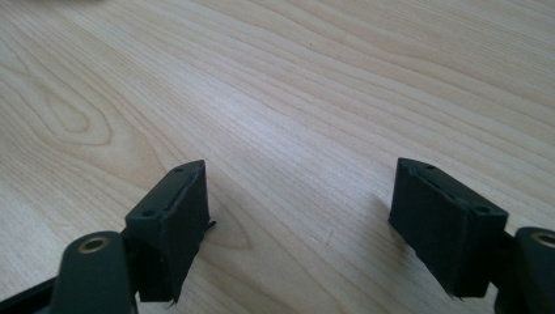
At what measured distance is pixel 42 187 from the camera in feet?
0.368

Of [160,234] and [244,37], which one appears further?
[244,37]

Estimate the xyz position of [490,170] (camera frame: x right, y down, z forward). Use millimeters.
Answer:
(89, 6, 118)

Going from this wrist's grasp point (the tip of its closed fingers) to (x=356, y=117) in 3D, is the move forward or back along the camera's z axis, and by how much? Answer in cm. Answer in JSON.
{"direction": "forward", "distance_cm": 1.8}

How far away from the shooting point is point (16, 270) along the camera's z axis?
0.097 meters

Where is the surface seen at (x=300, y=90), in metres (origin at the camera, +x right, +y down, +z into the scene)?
(0.011, -0.032, 0.138)

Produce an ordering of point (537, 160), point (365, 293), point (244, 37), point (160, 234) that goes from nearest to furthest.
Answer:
point (160, 234), point (365, 293), point (537, 160), point (244, 37)

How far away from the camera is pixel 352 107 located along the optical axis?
0.437 feet

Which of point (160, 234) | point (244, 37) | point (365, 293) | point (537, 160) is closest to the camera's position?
point (160, 234)

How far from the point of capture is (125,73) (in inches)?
5.63

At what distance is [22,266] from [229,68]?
115 mm

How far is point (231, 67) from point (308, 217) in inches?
3.40

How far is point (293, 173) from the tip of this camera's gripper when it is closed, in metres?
0.004

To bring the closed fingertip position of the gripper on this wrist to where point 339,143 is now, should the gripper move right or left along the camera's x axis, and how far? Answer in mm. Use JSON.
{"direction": "right", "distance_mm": 18}

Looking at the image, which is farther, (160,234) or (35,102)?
(35,102)

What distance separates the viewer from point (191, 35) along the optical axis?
0.158 m

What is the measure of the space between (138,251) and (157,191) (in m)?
0.015

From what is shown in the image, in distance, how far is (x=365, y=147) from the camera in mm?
123

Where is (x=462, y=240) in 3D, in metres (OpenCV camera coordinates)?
(0.041, 0.018, 0.062)

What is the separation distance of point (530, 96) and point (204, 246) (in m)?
0.166

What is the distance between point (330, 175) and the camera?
0.380ft

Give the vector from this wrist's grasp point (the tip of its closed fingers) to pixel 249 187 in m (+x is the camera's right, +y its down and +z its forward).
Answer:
(-0.020, 0.006, 0.000)

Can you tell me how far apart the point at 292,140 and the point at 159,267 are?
0.252ft

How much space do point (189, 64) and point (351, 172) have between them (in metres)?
0.098

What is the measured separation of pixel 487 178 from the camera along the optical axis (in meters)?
0.116

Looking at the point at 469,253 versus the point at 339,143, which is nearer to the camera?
the point at 469,253

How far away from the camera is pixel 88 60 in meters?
0.148
